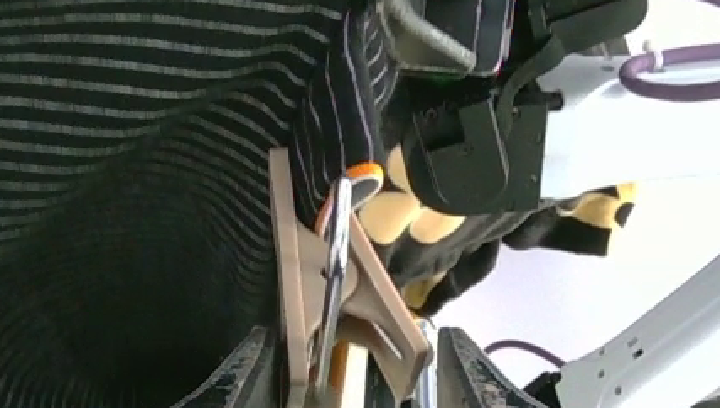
Measured from the camera, the surface at (597,149) is 13.6 inches away.
Between the surface at (680,353) and the surface at (484,378), the one that comes first in depth is the surface at (484,378).
Relative to the camera, the surface at (420,98) sits at a depth of 12.4 inches.
The actual distance between the surface at (680,353) and the surface at (709,128) is close to 6.5 inches.
